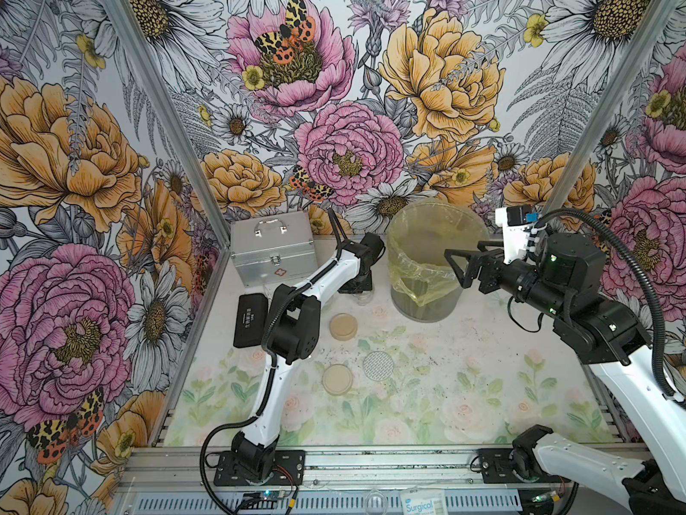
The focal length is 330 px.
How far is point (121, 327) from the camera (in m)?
0.746
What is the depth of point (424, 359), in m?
0.928
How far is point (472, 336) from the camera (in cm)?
97.7
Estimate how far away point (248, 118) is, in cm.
92.8
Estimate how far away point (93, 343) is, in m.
0.669
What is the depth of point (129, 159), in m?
0.768
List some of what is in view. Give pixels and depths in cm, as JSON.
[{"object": "loose beige lid", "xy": [343, 327], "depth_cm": 98.7}, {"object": "peeled foil seal disc", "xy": [378, 365], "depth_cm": 90.4}]
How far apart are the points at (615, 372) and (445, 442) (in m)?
0.504
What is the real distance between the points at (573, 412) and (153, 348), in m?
1.105
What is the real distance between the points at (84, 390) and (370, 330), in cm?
66.7
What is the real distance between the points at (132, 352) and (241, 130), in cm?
65.9
